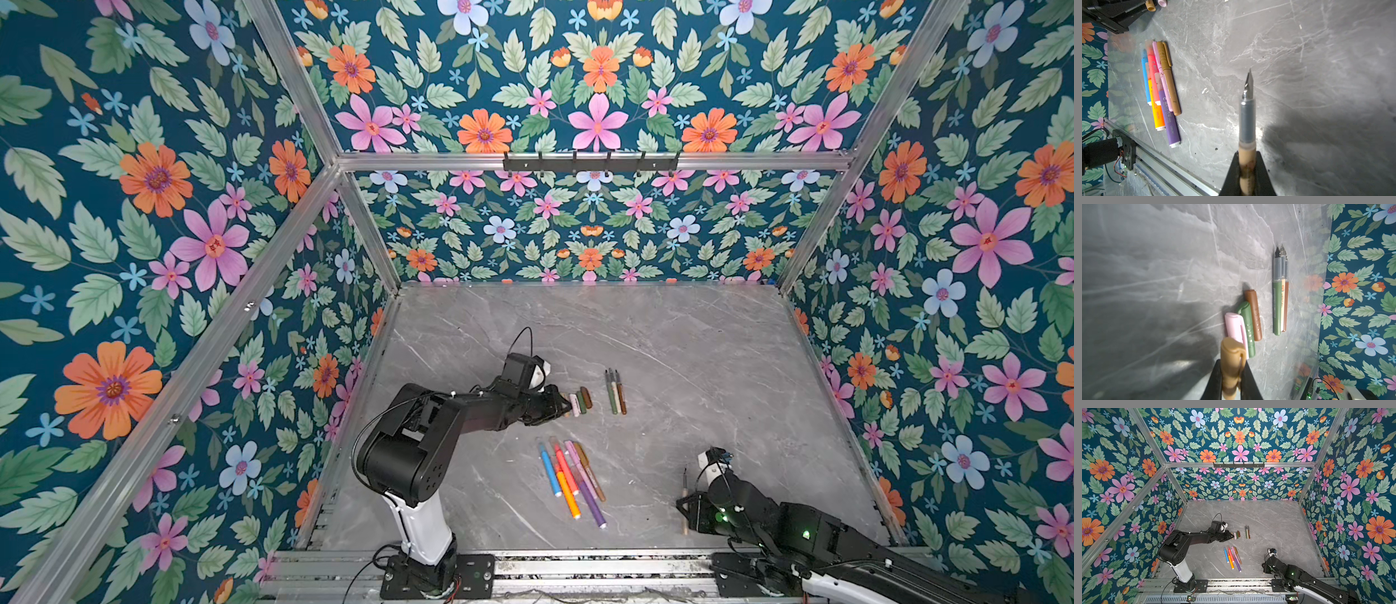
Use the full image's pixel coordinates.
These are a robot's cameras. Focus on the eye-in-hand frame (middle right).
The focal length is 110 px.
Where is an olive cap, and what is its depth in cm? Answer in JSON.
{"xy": [1247, 326], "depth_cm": 11.0}
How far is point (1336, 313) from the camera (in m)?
0.550
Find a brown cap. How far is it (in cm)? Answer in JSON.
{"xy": [1253, 314], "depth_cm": 11.5}
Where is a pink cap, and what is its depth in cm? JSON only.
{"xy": [1235, 326], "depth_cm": 9.7}
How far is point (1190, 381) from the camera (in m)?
0.085
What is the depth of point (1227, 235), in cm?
9.6
